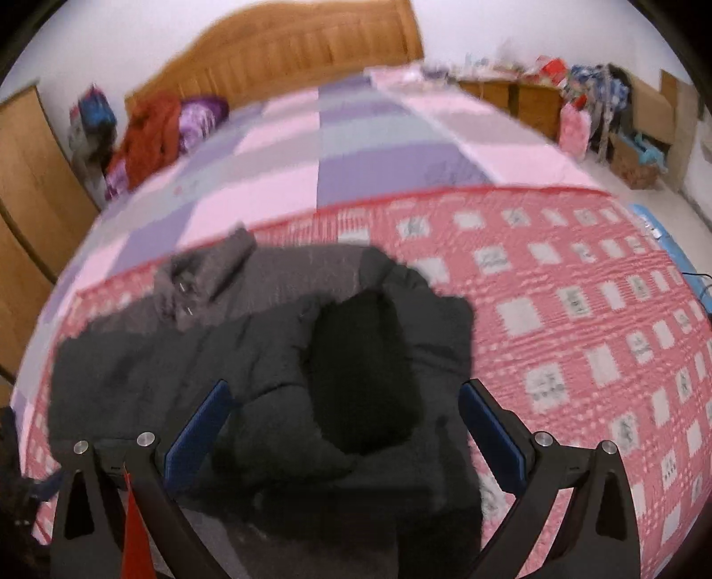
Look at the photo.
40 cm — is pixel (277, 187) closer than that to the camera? no
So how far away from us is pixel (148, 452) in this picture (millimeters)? 50 mm
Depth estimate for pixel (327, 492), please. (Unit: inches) 4.7 in
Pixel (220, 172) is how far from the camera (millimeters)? 659 mm
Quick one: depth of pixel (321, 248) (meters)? 0.285 m
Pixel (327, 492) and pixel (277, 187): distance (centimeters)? 51.4 cm
